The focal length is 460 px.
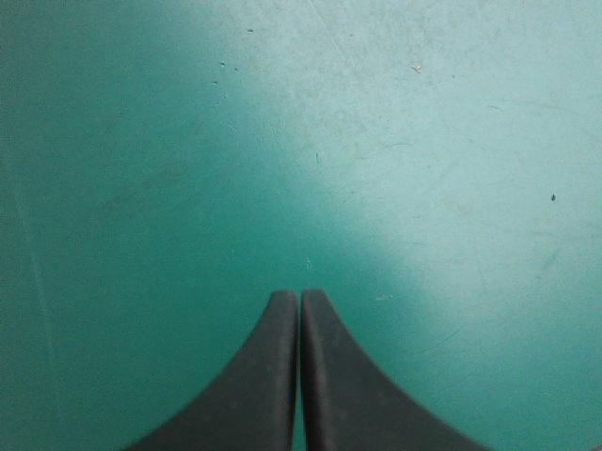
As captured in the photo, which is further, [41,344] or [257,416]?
[41,344]

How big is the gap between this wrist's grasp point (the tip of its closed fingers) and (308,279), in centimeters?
17.4

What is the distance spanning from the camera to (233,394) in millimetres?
72

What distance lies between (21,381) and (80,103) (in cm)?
19.5

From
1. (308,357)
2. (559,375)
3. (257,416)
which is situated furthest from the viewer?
(559,375)

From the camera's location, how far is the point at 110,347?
1.019 ft

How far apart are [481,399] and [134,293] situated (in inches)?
8.85

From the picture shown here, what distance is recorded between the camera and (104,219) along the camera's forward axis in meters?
0.318

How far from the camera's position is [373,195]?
291 millimetres

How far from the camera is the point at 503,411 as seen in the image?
0.883 ft

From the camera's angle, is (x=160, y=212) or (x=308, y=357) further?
(x=160, y=212)

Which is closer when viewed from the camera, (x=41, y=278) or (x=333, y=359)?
(x=333, y=359)

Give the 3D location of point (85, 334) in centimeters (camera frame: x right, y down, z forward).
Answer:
(-14.2, 8.9, 31.4)

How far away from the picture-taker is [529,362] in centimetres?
26.9

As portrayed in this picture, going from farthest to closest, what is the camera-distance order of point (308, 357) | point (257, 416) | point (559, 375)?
point (559, 375) → point (308, 357) → point (257, 416)

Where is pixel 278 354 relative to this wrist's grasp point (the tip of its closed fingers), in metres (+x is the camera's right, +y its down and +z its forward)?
(-0.005, -0.004, -0.035)

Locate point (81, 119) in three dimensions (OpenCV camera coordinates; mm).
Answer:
(-150, -58, 327)

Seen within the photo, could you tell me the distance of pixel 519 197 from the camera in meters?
0.277

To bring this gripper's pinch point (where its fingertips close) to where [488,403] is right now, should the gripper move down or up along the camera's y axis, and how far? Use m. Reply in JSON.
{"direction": "down", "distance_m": 0.085}

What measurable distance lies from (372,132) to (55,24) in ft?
0.784

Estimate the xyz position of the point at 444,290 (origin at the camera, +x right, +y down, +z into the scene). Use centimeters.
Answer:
(8.8, 5.3, 28.0)

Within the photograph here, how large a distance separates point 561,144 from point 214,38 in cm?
22.8

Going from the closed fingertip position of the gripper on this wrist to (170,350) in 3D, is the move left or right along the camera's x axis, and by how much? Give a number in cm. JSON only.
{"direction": "left", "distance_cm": 8.4}

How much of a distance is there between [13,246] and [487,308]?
315 mm

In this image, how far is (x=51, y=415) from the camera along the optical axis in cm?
31.4

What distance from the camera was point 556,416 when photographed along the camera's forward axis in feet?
0.868

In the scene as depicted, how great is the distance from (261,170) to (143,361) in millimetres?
147
